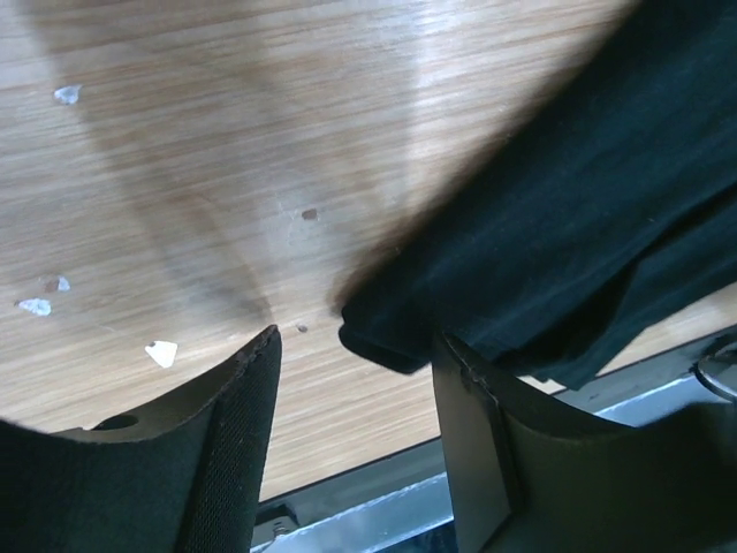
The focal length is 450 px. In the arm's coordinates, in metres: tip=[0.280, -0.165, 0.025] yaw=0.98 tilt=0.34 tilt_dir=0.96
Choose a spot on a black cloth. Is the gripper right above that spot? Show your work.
Black cloth: at (594, 227)
Where the gripper would land: (349, 311)
Gap right in the picture ≈ 0.093 m
Gap up in the picture ≈ 0.013 m
Picture right, in the arm's axes = (cos(yaw), sin(yaw)) = (cos(0.98), sin(0.98)) = (0.557, 0.830)
Picture up, in the arm's axes = (-sin(yaw), cos(yaw)) = (-0.830, 0.557)
Move = gap right × picture right + gap up × picture up = 0.093 × (0.557, 0.830) + 0.013 × (-0.830, 0.557) = (0.041, 0.084) m
Target = tip + move = (0.280, -0.165) + (0.041, 0.084) = (0.321, -0.081) m
Length of the move = √(0.041² + 0.084²) = 0.093 m
Lined up (within 0.02 m)? 0.093 ≥ 0.02, so no
